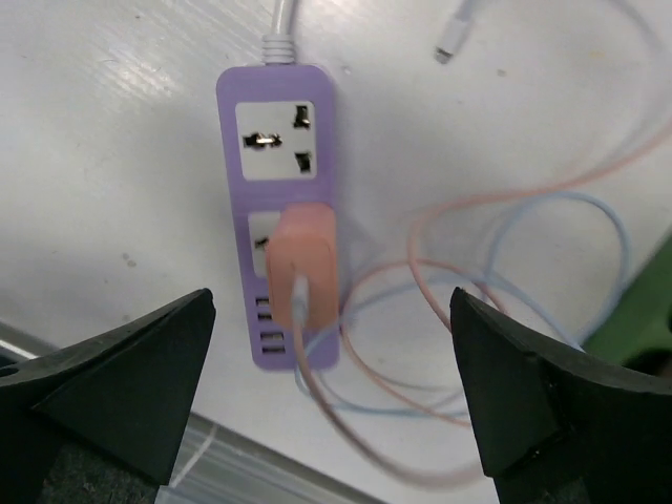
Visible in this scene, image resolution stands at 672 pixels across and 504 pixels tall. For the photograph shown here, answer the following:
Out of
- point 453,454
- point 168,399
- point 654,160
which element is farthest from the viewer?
point 453,454

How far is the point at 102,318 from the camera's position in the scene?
254 millimetres

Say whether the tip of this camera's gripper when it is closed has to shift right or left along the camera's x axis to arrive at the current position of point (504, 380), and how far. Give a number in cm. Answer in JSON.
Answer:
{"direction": "right", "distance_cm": 4.4}

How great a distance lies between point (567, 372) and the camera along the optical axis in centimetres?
7.6

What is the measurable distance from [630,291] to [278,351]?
0.208m

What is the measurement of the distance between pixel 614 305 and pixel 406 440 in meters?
0.166

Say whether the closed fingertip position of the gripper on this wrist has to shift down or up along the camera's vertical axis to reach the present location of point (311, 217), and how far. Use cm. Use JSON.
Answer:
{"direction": "up", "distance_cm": 3.2}

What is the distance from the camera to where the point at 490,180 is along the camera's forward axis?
219 mm

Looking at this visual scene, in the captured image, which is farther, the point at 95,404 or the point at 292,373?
the point at 292,373

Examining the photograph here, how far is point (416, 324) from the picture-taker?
0.257 m

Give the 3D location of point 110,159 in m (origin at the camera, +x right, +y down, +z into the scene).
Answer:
(-0.122, -0.047, 0.214)

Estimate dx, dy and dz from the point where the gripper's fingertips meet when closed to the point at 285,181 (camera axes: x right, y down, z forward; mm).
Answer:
(-22, -50, 39)

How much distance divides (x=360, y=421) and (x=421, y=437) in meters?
0.047

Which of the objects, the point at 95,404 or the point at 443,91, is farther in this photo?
the point at 443,91

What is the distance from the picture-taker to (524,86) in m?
0.201

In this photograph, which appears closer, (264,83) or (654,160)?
(264,83)

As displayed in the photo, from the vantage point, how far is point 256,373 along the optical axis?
0.272 m

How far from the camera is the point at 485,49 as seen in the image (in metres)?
0.194

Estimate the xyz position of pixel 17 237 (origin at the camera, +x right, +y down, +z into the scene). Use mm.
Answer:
(-186, -7, 232)

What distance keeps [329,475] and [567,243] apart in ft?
0.778

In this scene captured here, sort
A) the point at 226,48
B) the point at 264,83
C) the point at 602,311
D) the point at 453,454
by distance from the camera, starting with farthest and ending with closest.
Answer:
the point at 453,454, the point at 602,311, the point at 226,48, the point at 264,83

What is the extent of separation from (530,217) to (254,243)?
151mm

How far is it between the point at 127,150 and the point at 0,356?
167mm

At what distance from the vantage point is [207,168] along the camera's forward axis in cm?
21.6

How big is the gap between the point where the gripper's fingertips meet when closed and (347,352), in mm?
126

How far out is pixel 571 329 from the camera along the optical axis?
259 millimetres

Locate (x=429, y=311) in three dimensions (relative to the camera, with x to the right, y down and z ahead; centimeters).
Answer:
(5.3, 3.8, 25.3)
